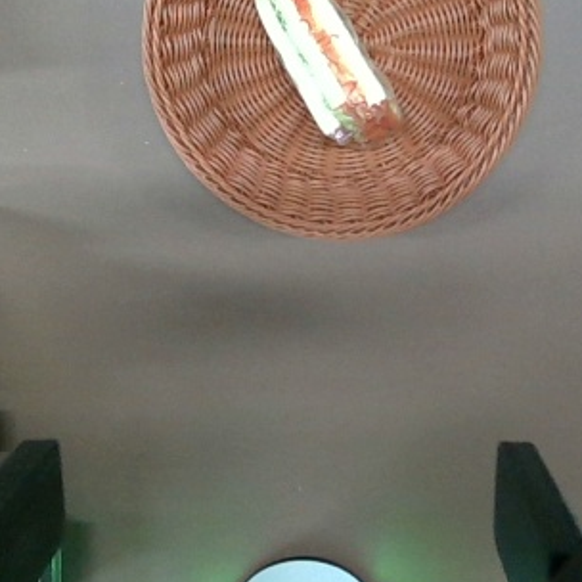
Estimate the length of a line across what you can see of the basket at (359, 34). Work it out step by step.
Physical size ≈ 28.9 cm
Edge pixels: (144, 34), (538, 34)
Size in the image = 538 − 144 = 394 px
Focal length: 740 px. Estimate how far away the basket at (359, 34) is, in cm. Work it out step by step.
Depth = focal length × physical size / size in the image = 740 × 28.9 / 394 = 54.3 cm
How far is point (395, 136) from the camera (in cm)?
60.5
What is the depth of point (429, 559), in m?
0.73
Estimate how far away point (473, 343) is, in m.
0.67
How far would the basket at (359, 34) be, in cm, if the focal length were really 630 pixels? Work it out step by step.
Depth = focal length × physical size / size in the image = 630 × 28.9 / 394 = 46.2 cm
